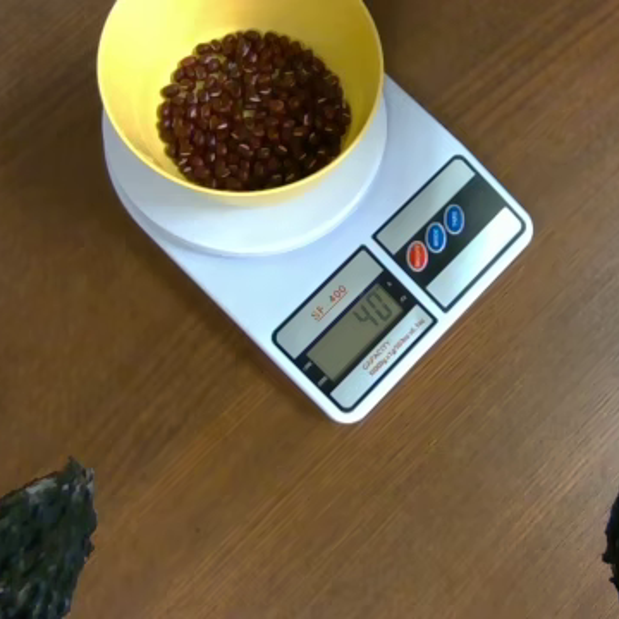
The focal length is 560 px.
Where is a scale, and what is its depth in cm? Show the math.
Pixel: (346, 272)
Edges: (208, 293), (406, 95)
Apparent span = sqrt((406 - 208)**2 + (293 - 95)**2) = 280 px
True span ~ 15.0 cm
Depth = focal length * true span / apparent span = 560 * 15.0 / 280 = 30.0 cm
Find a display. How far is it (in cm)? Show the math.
Pixel: (372, 315)
Edges: (320, 368), (391, 296)
Apparent span = sqrt((391 - 320)**2 + (368 - 296)**2) = 101 px
True span ~ 5.2 cm
Depth = focal length * true span / apparent span = 560 * 5.2 / 101 = 28.8 cm
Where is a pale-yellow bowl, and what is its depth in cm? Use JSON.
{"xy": [155, 28], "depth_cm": 25.4}
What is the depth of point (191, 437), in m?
0.289
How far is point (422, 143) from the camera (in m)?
0.300
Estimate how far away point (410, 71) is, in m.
0.333
